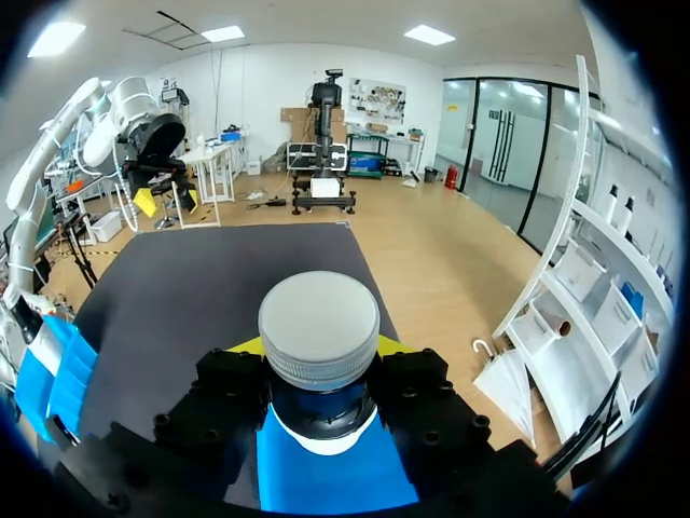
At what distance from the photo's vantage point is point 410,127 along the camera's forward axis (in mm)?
3916

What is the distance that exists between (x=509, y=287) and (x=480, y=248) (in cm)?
61.4

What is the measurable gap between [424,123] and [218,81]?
159.61 inches

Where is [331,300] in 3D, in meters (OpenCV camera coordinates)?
(0.000, 0.015, 0.071)

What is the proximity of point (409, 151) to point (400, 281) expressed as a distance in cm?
354.5

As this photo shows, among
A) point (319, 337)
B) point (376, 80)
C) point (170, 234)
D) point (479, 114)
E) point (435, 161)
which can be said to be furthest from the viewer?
point (435, 161)

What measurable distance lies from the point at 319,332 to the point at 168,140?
0.393m

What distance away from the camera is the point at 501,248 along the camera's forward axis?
6.794ft

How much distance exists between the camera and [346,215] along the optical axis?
2.446 meters

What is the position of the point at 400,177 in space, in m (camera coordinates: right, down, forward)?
(1.248, -1.376, 3.901)

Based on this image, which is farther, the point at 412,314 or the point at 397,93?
the point at 397,93

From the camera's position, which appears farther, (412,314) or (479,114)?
(479,114)

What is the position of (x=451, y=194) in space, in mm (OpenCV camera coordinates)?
(2010, -979, 3408)

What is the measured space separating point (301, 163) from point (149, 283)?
10.579ft

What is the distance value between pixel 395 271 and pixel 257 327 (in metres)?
1.498

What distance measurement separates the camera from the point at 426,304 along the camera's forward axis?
4.653 feet

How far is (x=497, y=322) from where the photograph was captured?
124.3 cm

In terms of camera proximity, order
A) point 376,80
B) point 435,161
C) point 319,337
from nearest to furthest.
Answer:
point 319,337, point 376,80, point 435,161

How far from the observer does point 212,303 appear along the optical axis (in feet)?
1.205

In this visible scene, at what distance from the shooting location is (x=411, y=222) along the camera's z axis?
2413mm

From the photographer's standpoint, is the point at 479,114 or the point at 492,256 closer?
the point at 492,256

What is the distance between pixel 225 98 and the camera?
3.004 metres

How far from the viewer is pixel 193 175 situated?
3.152m
